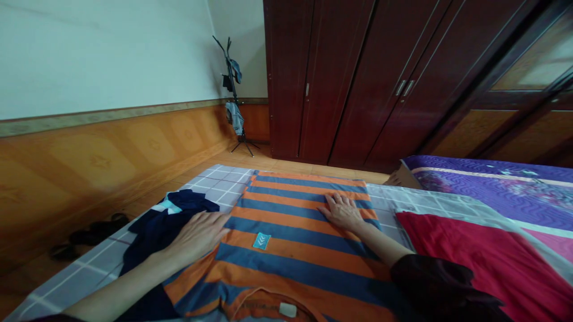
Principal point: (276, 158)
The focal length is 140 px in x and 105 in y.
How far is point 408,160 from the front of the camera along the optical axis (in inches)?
39.76

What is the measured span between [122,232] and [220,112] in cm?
200.8

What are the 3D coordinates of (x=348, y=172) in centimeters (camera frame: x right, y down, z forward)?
(86.7, 22.3, 169.4)

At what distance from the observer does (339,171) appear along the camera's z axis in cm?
173.2

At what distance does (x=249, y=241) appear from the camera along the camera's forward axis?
1.090 ft

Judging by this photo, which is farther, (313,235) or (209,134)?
(209,134)

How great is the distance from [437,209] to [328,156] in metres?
1.330

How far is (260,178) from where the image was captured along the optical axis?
564mm

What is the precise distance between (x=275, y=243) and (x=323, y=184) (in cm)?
29.5

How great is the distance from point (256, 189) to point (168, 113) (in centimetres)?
153.0

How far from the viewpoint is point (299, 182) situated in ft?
1.758

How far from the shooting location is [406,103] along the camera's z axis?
1.093m

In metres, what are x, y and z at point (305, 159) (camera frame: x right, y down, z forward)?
(0.380, 0.016, 1.847)

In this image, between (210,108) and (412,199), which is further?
(210,108)

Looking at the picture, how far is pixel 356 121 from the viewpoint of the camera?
133.1 centimetres

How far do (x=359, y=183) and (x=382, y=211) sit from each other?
0.136m

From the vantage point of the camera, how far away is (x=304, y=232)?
346 millimetres

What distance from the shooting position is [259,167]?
5.467ft

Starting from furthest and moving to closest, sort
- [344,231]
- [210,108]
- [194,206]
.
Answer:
1. [210,108]
2. [194,206]
3. [344,231]

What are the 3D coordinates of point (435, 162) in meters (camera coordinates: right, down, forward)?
(1.049, 0.034, 0.923)

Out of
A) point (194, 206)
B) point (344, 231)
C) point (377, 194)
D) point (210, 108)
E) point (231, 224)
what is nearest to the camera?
point (344, 231)

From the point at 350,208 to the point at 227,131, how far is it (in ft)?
7.138

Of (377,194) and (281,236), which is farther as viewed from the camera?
(377,194)
